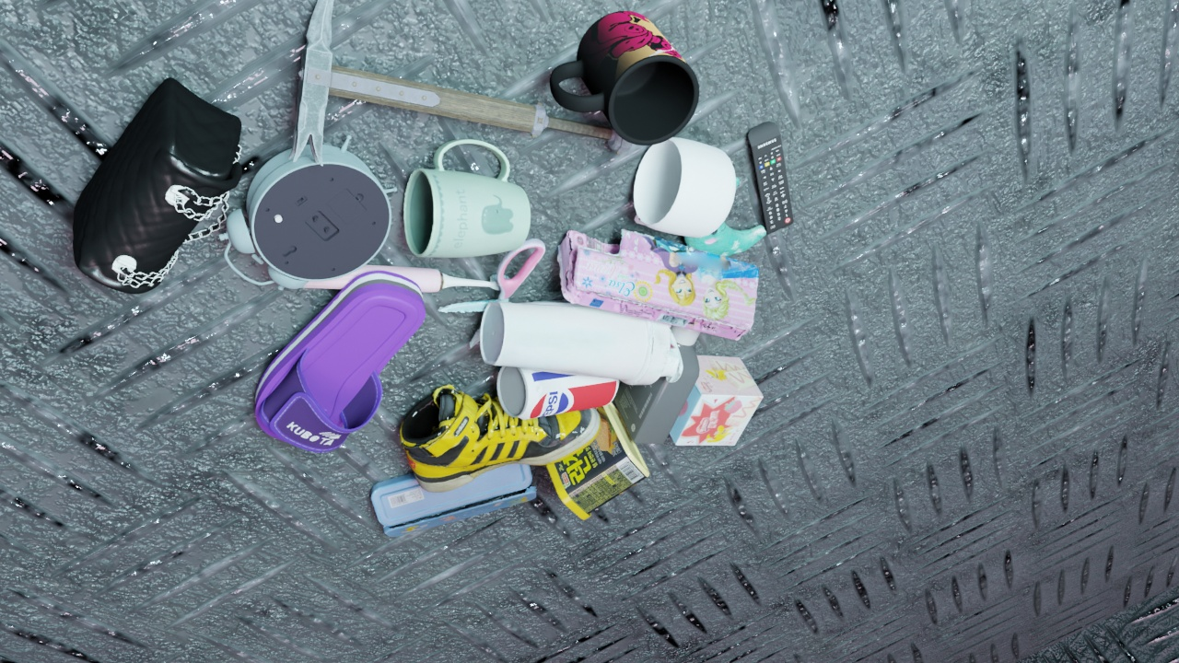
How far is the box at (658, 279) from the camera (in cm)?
91.4
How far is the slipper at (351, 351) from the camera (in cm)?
87.7
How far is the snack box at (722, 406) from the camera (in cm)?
109.8
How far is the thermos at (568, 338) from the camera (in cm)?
92.6
